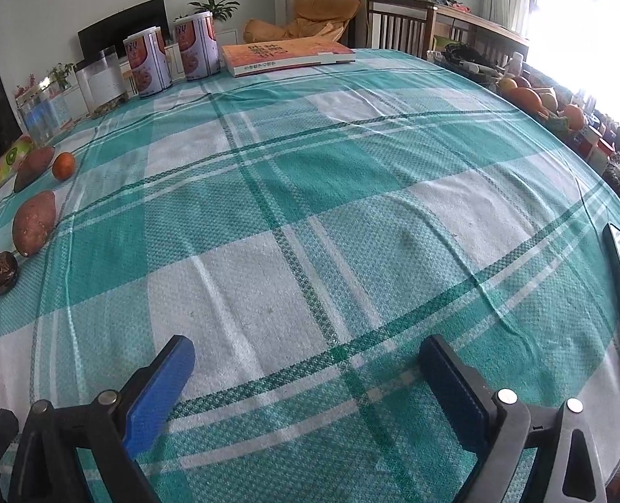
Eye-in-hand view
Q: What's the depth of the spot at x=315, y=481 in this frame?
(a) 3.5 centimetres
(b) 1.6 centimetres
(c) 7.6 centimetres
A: (c)
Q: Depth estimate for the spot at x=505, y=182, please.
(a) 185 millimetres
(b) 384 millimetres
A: (a)
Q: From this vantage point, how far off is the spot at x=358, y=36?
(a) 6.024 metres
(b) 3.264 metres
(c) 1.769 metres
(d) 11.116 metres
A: (c)
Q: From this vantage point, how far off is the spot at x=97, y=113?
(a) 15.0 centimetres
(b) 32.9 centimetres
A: (b)
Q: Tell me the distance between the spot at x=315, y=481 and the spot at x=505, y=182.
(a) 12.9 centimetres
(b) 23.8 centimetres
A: (b)
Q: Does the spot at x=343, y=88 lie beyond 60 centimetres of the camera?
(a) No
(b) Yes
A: (a)
